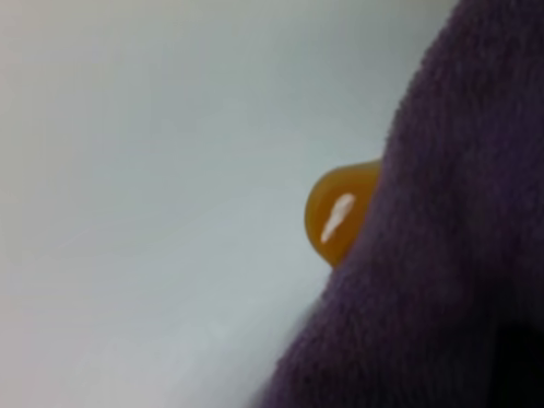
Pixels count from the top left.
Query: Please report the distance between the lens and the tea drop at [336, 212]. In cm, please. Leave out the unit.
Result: 13.0
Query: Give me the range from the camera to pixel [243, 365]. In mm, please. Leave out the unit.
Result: 141
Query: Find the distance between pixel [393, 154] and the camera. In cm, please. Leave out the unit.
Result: 12.2
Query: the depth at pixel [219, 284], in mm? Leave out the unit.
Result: 139
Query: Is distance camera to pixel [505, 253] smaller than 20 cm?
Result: yes
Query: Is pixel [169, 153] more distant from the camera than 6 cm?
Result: yes
